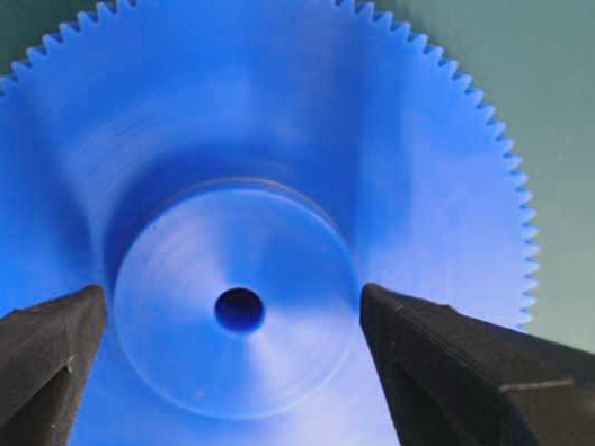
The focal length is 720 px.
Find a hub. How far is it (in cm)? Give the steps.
Location: (236, 327)
Endpoints: (214, 310), (264, 310)
Apparent size = 264 - 214 = 50 px
Physical size ≈ 1.2 cm
Depth = focal length · physical size / apparent size = 720 · 1.2 / 50 = 17.3 cm
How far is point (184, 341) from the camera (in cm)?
17.4
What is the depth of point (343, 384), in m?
0.19
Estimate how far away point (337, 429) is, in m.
0.19
